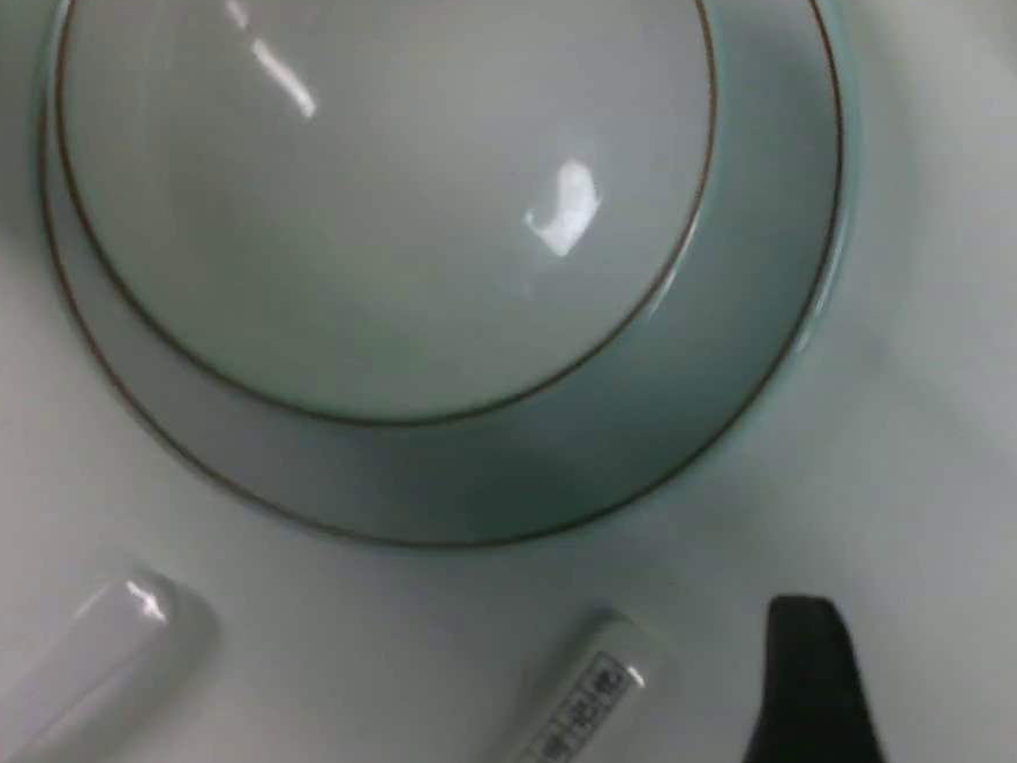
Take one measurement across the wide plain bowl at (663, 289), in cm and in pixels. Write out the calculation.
Actual size ≈ 18.6 cm
Opposite edges: (54, 257), (837, 257)
Size in the image = 837 - 54 = 783 px
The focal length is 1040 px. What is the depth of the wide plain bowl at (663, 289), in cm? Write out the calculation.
Distance from the camera = focal length * actual size / size in the image = 1040 * 18.6 / 783 = 24.7 cm
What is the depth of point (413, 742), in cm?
26.3
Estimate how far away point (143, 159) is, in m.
0.24
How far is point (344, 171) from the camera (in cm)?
24.7
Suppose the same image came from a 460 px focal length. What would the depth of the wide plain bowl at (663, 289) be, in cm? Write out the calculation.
Distance from the camera = focal length * actual size / size in the image = 460 * 18.6 / 783 = 10.9 cm
